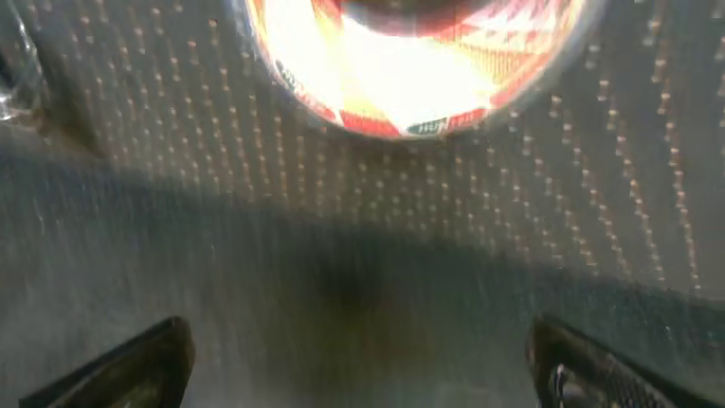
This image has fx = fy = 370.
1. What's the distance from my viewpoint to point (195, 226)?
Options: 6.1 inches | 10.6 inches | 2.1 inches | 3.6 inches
10.6 inches
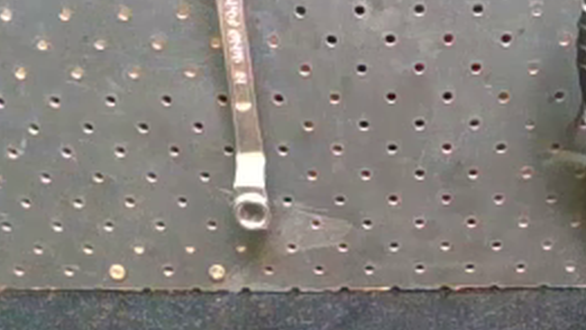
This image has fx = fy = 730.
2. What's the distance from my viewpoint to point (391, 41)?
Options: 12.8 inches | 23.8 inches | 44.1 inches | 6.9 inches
12.8 inches
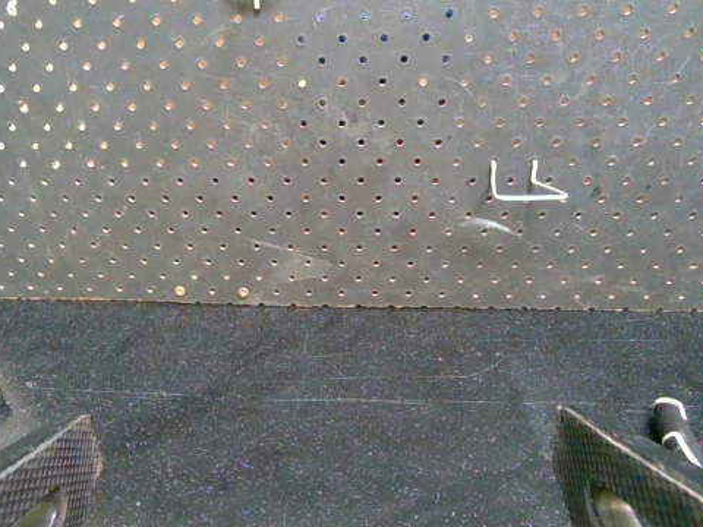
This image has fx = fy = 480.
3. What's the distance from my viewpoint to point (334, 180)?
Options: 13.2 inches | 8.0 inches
13.2 inches
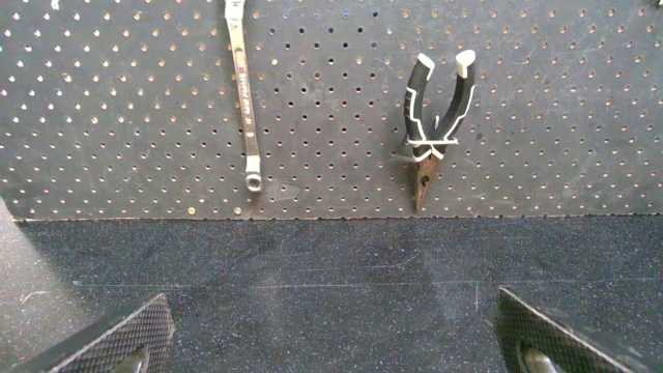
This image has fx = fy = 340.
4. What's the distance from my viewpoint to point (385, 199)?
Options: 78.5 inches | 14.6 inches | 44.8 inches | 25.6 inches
14.6 inches
